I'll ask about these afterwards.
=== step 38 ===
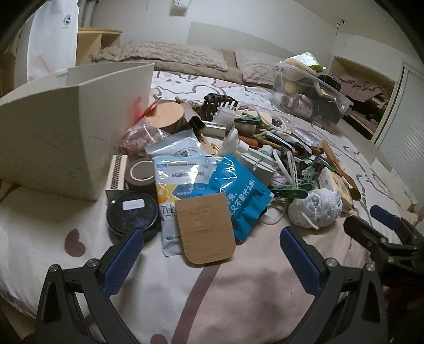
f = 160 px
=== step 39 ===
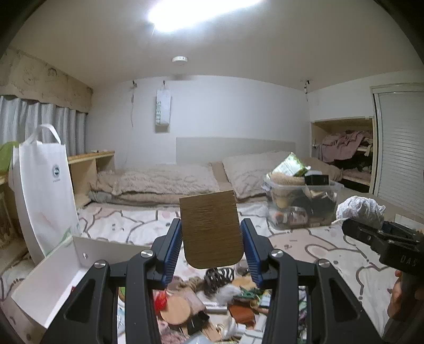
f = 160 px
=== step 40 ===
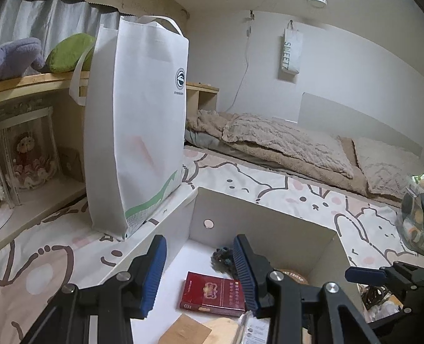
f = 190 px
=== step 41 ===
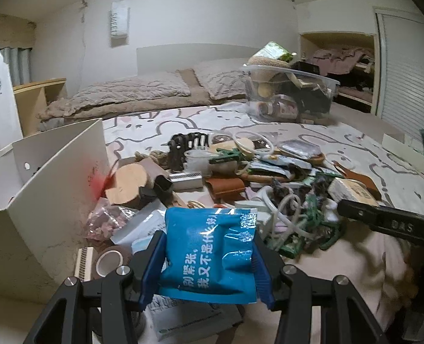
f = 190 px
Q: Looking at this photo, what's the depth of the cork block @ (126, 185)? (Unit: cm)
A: 22.8 centimetres
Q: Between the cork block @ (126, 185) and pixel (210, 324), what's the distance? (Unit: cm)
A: 19.4 centimetres
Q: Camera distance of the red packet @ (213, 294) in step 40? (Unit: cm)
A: 22.3 centimetres
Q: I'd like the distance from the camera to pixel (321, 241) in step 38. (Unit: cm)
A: 15.1 centimetres
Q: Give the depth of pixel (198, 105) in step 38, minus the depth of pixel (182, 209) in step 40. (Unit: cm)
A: 5.2 centimetres
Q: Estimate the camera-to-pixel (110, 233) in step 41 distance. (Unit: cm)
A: 16.2 centimetres
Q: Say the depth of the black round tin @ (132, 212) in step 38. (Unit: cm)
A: 12.6 centimetres
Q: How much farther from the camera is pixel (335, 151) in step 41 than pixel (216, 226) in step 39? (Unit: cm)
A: 29.6 centimetres
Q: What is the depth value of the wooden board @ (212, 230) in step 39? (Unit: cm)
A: 10.9 centimetres
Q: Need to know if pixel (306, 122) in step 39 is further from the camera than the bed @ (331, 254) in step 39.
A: yes
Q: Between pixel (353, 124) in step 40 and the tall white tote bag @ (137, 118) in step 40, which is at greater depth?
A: pixel (353, 124) in step 40
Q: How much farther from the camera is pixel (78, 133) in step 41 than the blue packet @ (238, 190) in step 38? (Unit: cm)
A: 15.2 centimetres
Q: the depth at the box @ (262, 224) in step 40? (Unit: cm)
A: 30.6 centimetres
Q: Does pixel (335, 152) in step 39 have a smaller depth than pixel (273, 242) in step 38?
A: no
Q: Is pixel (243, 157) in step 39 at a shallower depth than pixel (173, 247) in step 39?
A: no
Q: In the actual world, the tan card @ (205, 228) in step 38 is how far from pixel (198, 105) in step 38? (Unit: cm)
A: 28.7 centimetres
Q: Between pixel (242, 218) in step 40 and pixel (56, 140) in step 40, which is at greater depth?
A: pixel (56, 140) in step 40
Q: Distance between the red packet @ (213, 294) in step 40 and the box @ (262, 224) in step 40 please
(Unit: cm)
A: 14.1 centimetres
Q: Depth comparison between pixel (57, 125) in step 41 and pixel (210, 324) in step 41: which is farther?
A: pixel (57, 125) in step 41
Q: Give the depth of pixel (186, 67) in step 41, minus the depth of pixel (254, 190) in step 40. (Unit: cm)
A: 58.9 centimetres
